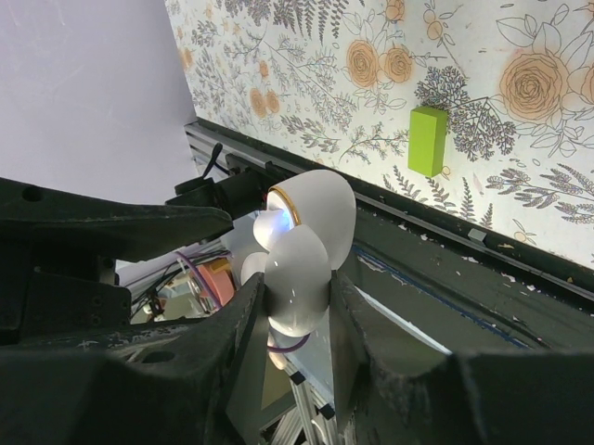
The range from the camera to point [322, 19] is 36 centimeters.
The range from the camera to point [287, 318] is 13 centimeters.
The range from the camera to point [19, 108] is 68 centimeters.
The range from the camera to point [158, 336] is 15 centimeters.
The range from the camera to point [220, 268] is 93 centimeters.
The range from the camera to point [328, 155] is 44 centimeters.
